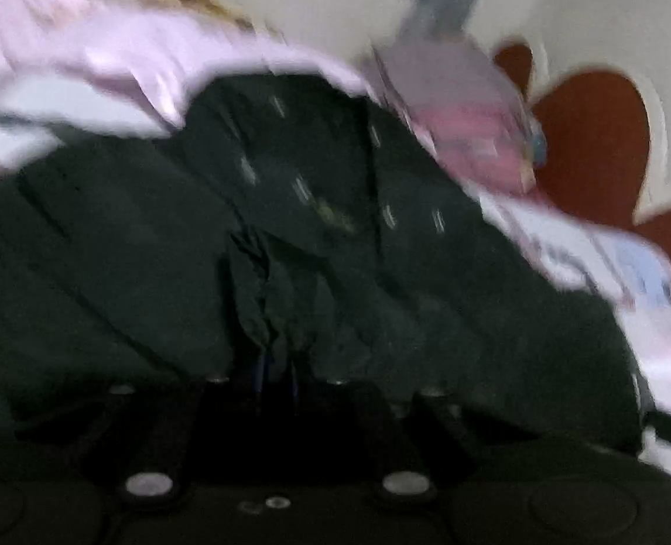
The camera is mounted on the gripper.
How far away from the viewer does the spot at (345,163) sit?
36.4 cm
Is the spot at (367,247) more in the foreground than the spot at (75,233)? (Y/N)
N
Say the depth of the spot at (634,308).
53.6 cm
